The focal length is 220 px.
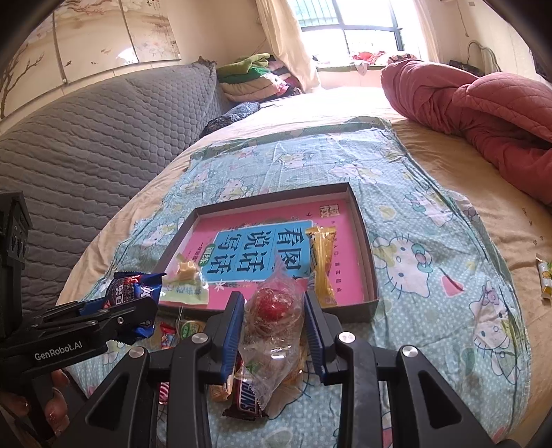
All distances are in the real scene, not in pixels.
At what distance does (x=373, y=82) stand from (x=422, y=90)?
231.4cm

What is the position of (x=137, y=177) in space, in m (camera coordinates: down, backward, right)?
(-0.204, -0.741, -0.570)

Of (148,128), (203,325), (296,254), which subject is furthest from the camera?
(148,128)

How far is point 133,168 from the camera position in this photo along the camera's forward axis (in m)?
0.72

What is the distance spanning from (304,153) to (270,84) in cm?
145.1

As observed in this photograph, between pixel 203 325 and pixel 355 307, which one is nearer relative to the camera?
pixel 355 307

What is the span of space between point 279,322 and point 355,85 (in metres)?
2.97

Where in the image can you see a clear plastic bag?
[272, 322]

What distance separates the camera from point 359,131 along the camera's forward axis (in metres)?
0.61

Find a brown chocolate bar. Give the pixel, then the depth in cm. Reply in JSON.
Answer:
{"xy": [247, 399], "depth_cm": 13.9}

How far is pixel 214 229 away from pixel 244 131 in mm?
663

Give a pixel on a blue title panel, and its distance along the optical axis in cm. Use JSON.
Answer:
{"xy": [256, 249], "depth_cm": 31.0}

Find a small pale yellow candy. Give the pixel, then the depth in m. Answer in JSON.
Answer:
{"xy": [187, 270], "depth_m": 0.274}

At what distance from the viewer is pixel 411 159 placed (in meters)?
0.41

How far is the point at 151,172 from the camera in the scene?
2.680 feet

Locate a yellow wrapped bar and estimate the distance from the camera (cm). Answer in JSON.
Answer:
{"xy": [323, 263], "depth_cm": 21.8}

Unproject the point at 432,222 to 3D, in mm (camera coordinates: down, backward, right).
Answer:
(-9, -266, 241)

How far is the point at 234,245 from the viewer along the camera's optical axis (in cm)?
33.3

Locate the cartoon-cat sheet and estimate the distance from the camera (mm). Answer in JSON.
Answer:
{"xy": [416, 263], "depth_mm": 225}

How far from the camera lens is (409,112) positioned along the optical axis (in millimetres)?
581

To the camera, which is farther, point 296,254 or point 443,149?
point 443,149

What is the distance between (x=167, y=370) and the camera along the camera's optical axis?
57 mm

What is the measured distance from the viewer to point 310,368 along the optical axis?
0.17 metres
